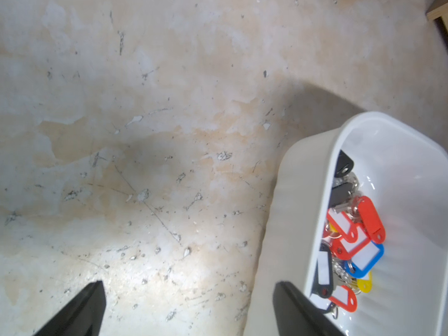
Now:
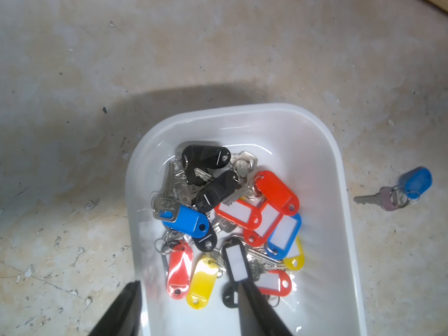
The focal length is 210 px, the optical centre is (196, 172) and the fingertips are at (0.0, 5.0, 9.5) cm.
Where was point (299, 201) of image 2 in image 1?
[386, 234]
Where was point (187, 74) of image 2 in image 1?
[334, 82]
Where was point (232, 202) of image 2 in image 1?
[339, 212]
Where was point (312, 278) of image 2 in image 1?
[377, 305]
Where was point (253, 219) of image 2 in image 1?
[351, 233]
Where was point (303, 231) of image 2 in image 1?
[382, 261]
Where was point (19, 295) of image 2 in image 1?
[123, 217]
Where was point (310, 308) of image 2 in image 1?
[362, 330]
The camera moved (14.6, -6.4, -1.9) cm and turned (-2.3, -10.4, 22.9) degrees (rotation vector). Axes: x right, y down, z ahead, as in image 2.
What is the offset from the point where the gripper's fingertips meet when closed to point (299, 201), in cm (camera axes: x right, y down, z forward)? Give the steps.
Same point in image 1: (386, 234)
Lens distortion: small
Without the rotation = (386, 234) rotated by (2.3, 10.4, -22.9) degrees = (479, 134)
Disparity in x = 479 - 299 = 180 px
Pixels from centre = 479 - 196 = 283 px
Depth = (focal length * move right - pixels from centre * move ahead) / disparity = (210 * 14.6 - 283 * (-1.9)) / 180 = (3066 - (-537.7)) / 180 = 3603.7 / 180 = 20.0 cm
Right of the camera ≈ 9.9 cm
Down from the camera ≈ 2.6 cm
Offset = (right, down, depth) - fingertips = (9.9, 2.6, 20.0) - (0.0, 5.0, 9.5) = (9.9, -2.4, 10.5) cm
Would the fingertips close on that exact spot? no
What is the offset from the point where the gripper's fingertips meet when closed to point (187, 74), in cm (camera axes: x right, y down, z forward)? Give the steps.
Same point in image 1: (334, 82)
Lens distortion: small
Without the rotation = (334, 82) rotated by (2.3, 10.4, -22.9) degrees = (341, -4)
Disparity in x = 341 - 187 = 154 px
Pixels from centre = 341 - 196 = 145 px
Depth = (focal length * move right - pixels from centre * move ahead) / disparity = (210 * 14.6 - 145 * (-1.9)) / 154 = (3066 - (-275.5)) / 154 = 3341.5 / 154 = 21.7 cm
Right of the camera ≈ -1.0 cm
Down from the camera ≈ -9.6 cm
Offset = (right, down, depth) - fingertips = (-1.0, -9.6, 21.7) - (0.0, 5.0, 9.5) = (-1.0, -14.6, 12.2) cm
Would the fingertips close on that exact spot? no
